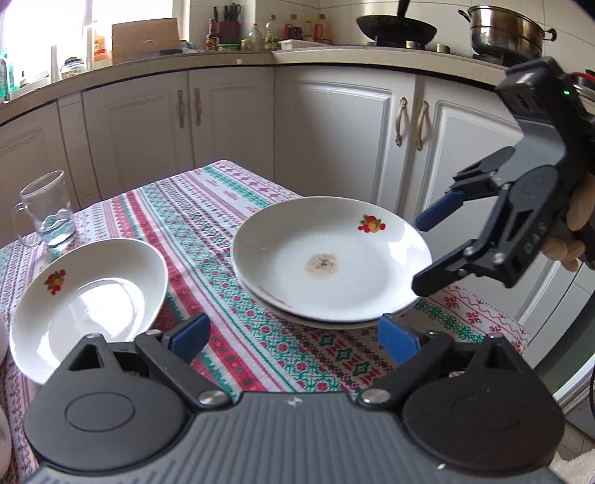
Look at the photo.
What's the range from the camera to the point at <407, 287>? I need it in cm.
Its depth is about 23.1 cm.

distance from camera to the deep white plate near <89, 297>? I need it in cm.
About 23.3 cm from the camera.

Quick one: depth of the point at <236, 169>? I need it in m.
0.499 m, roughly.

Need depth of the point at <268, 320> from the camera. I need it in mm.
The depth is 226 mm.

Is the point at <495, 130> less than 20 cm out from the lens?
No

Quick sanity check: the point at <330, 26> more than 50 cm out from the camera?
Yes

